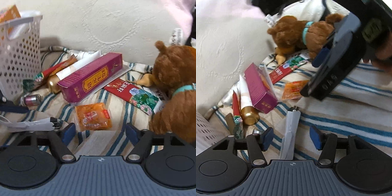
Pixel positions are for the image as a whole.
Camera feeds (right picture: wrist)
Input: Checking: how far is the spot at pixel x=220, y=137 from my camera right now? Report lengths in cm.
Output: The camera is 16.7 centimeters from the spot at pixel x=220, y=137.
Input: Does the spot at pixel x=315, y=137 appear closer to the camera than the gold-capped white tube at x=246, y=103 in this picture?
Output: yes
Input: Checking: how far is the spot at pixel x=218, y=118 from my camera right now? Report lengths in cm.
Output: About 25.9 centimeters from the camera.
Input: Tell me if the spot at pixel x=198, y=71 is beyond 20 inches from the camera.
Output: no
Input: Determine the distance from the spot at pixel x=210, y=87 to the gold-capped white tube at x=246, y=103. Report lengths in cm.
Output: Close to 16.5 centimeters.
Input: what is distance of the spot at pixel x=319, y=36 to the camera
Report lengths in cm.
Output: Maybe 23.2 centimeters.
